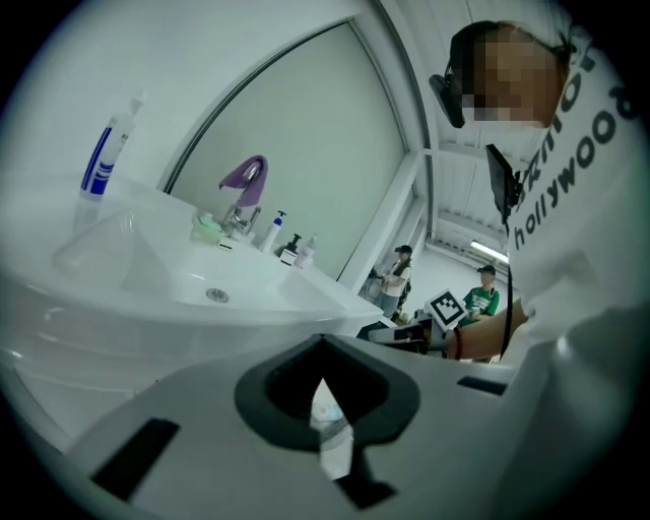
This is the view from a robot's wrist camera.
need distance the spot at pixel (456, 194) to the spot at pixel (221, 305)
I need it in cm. 340.0 cm
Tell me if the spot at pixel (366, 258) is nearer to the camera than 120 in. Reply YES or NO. YES
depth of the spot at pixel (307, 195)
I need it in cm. 93.0 cm
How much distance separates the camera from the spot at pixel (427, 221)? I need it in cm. 311.8 cm
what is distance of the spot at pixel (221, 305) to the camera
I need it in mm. 362 mm
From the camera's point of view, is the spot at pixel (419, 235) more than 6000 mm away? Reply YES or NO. NO
